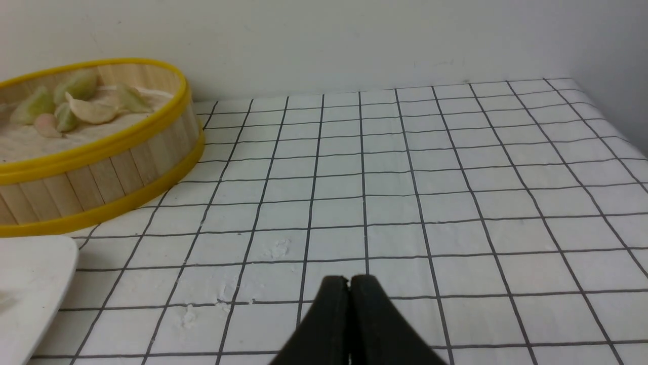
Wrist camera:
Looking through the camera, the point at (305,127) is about 54.2 cm away.
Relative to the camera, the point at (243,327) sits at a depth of 30.5 cm.
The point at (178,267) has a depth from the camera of 35.8 cm.
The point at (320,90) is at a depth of 61.9 cm.
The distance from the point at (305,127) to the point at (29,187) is 28.0 cm.
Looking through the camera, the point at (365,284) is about 10.8 cm away.
